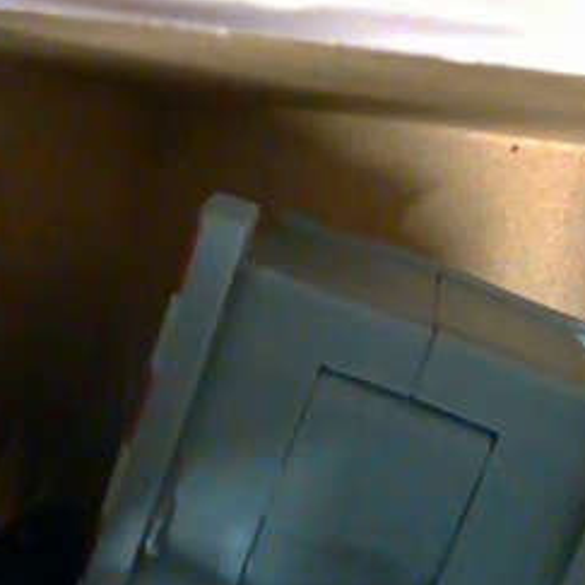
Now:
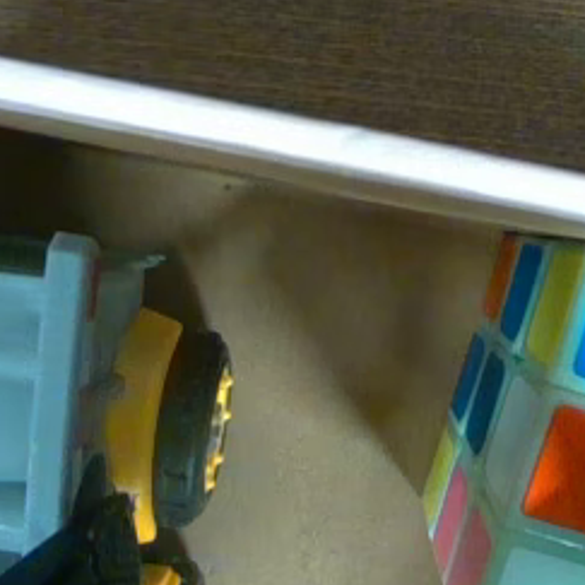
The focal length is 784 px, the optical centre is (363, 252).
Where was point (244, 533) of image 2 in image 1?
hidden
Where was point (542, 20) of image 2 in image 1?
out of view
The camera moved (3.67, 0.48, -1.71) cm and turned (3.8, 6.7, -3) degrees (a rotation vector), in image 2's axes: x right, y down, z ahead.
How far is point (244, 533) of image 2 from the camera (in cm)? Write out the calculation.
Same point in image 1: hidden, so can't triangulate
Depth ~ 15.5 cm
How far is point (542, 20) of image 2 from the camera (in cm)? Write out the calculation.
Same point in image 1: out of view, so can't triangulate
Depth ~ 15.3 cm
